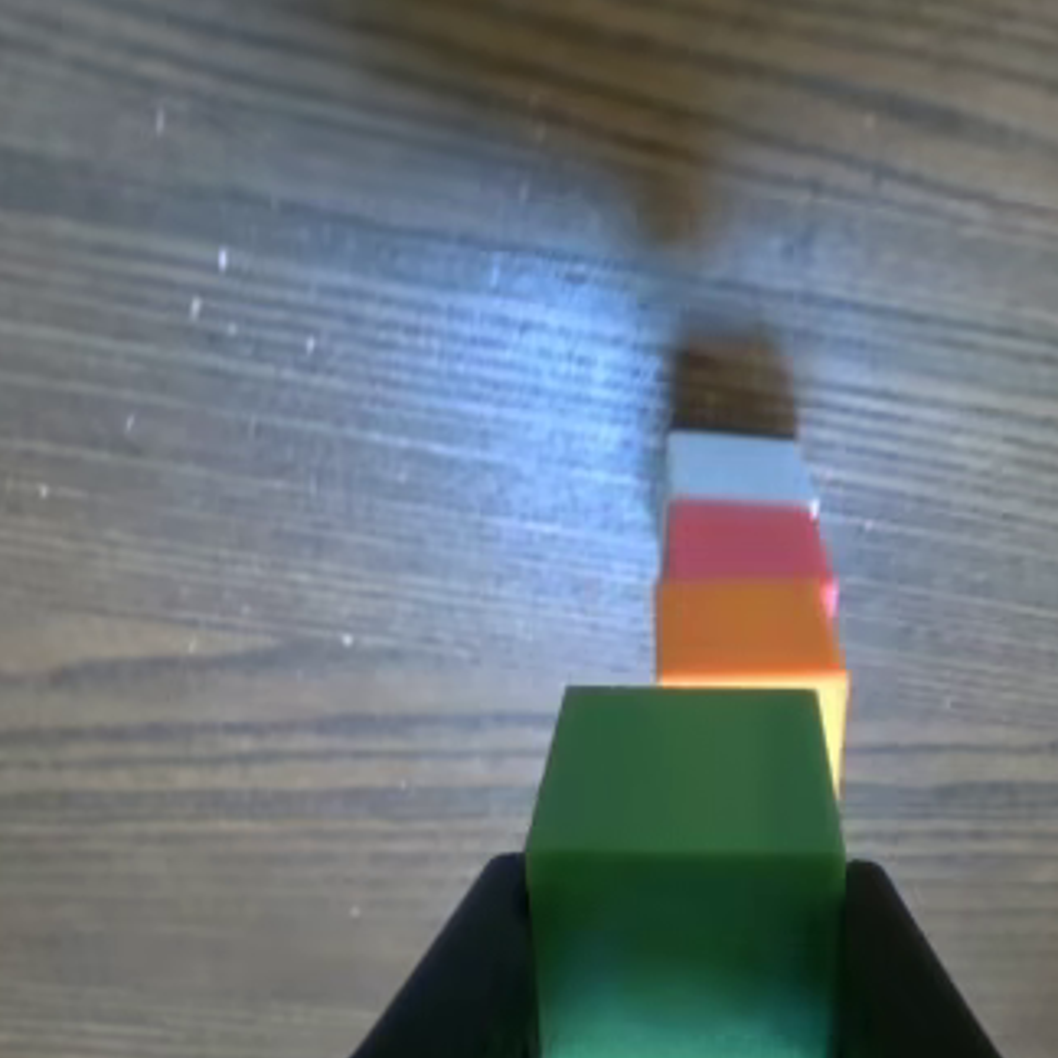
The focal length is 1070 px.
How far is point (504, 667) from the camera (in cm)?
23.2
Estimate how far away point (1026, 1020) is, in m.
0.30
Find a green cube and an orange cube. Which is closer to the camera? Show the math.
Green cube: pixel (684, 827), depth ~ 8.9 cm
Orange cube: pixel (749, 638), depth ~ 15.0 cm
Comparison: 8.9 < 15.0
Closer: green cube
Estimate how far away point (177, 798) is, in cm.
24.7
